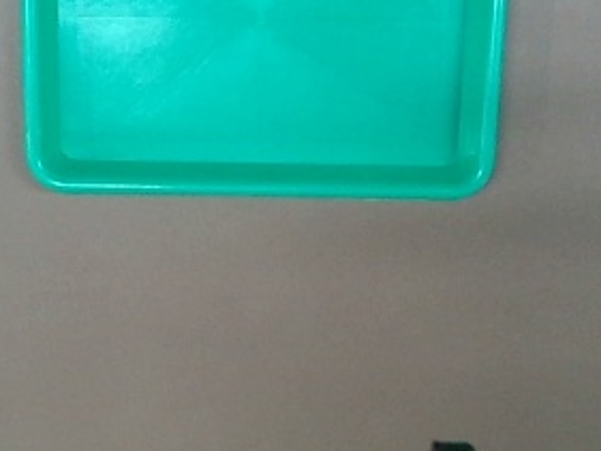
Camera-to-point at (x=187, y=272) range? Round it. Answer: roughly 64 cm
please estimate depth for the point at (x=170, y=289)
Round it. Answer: roughly 64 cm
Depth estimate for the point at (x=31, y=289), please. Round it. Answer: roughly 63 cm
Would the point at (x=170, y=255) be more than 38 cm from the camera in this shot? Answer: yes
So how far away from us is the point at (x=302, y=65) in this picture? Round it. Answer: roughly 60 cm
